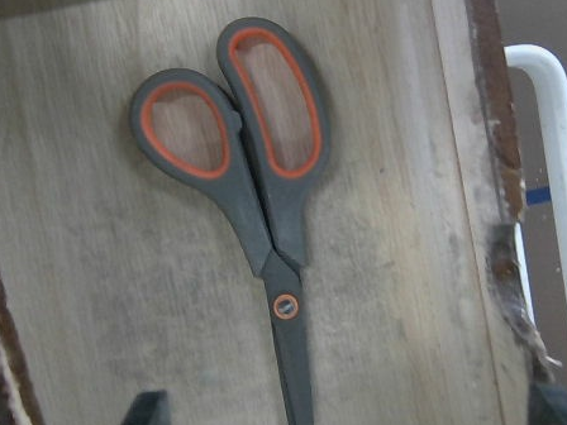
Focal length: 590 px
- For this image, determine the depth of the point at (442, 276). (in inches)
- Roughly 9.4 in.
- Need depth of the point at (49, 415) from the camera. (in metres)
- Its depth is about 0.256 m.
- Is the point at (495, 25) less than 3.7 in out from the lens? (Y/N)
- N
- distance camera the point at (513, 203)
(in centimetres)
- Roughly 19.2 cm.
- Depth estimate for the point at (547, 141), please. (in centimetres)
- 22.6 cm, roughly.
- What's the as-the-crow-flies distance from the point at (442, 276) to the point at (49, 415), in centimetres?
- My estimate is 17.6 cm.
